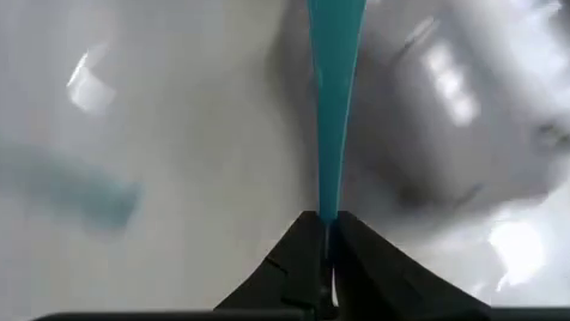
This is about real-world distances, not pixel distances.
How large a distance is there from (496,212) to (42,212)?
1.094 feet

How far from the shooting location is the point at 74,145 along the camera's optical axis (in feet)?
0.800

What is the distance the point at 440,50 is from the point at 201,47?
252 mm

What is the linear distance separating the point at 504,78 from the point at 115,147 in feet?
1.305

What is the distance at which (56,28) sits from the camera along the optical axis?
281 mm

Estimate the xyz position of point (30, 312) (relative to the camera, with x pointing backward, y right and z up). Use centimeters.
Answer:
(-19.6, -12.6, -7.5)

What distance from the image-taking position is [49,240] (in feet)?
0.704

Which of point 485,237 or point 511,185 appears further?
point 511,185

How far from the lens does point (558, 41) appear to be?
1.635ft

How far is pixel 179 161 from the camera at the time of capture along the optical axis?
25.9cm

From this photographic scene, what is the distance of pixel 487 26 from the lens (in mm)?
463

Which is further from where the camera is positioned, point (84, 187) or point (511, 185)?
point (511, 185)

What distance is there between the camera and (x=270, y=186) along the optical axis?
270 mm

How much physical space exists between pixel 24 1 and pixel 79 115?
0.104 meters

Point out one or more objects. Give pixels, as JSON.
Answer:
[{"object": "teal spoon handle", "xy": [334, 84]}]

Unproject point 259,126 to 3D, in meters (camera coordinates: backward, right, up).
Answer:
(-0.291, -0.019, 0.025)

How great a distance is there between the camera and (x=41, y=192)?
22.5 cm

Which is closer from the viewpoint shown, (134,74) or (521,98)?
(134,74)
